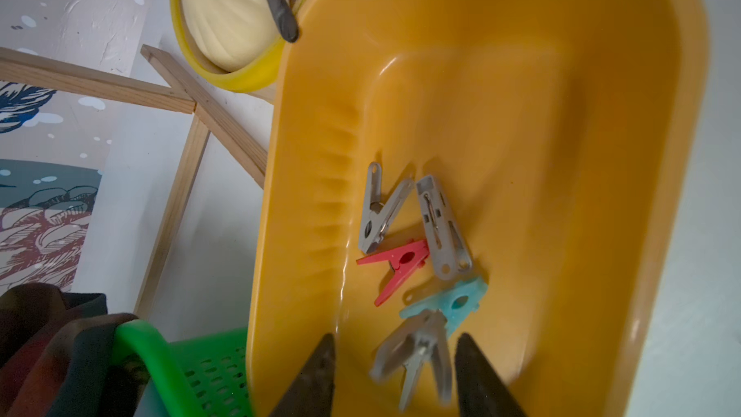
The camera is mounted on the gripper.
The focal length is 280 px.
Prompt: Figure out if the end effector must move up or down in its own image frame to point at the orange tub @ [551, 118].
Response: up

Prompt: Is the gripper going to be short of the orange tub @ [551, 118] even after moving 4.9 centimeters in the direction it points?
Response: yes

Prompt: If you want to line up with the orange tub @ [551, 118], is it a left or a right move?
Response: right

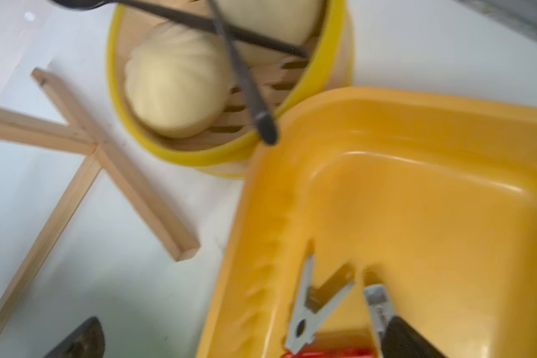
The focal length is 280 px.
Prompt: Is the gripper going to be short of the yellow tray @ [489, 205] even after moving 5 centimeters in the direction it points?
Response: yes

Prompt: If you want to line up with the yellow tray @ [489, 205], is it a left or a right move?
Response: right

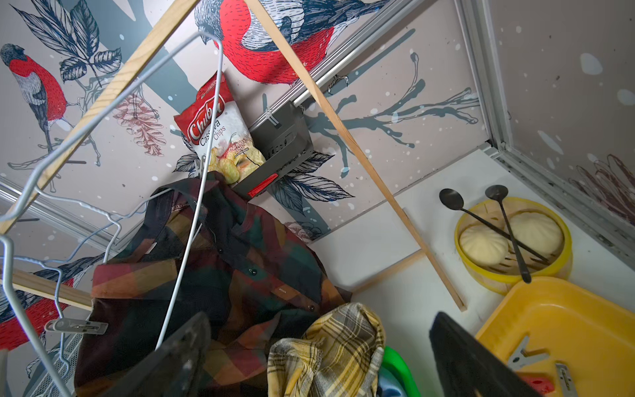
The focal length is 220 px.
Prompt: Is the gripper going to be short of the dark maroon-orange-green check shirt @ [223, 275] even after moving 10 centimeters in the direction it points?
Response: yes

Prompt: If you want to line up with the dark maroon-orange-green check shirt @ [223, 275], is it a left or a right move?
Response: left

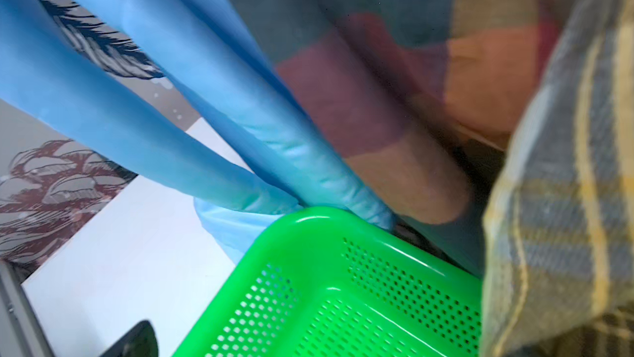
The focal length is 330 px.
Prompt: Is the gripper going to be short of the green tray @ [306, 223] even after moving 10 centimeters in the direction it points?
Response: yes

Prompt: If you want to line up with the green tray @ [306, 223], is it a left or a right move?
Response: left

